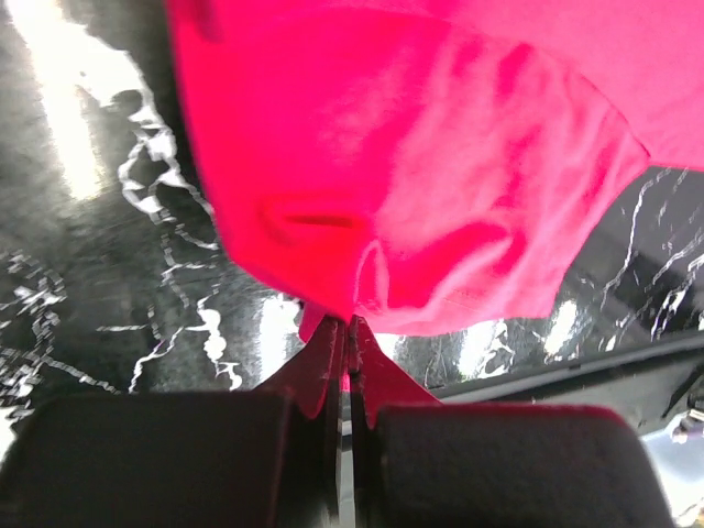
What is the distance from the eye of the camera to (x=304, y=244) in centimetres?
15.2

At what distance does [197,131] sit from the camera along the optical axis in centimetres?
12.9

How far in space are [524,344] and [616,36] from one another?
0.584 feet

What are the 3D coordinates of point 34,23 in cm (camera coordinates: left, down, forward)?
(7.9, -6.0, 10.5)

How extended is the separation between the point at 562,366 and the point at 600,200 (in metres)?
0.152

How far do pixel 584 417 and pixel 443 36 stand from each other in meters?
0.135

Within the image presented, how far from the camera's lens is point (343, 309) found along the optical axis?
0.469 ft

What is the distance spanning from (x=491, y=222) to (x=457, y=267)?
0.080 feet

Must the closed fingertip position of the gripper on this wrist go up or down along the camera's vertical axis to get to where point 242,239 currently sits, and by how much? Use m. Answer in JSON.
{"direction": "up", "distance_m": 0.029}

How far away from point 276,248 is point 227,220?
0.019m

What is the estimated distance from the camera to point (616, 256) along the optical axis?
0.821ft

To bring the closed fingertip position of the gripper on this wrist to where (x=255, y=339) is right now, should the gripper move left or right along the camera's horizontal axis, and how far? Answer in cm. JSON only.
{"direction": "left", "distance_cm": 4.2}

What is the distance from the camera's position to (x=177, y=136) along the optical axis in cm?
13.1

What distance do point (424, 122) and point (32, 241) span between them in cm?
13.5

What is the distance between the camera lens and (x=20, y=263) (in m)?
0.137

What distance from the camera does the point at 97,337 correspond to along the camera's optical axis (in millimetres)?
162

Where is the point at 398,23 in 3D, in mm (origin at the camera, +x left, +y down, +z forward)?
(-14, -74, 129)

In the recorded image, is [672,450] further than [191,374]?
Yes

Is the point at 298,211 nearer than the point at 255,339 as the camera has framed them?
Yes

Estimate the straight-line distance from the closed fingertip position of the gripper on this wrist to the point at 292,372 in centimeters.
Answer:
5.8

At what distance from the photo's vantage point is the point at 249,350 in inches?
7.59

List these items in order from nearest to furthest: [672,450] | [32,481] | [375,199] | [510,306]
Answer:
[32,481]
[375,199]
[510,306]
[672,450]

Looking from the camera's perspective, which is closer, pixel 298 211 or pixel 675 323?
pixel 298 211

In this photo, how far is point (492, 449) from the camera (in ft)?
0.103

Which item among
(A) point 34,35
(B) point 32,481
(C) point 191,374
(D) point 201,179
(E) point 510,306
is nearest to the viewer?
(B) point 32,481

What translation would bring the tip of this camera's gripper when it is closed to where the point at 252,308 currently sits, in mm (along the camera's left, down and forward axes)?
(40, -2, 30)

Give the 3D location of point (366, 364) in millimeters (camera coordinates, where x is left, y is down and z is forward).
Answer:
(-3, 22, 97)
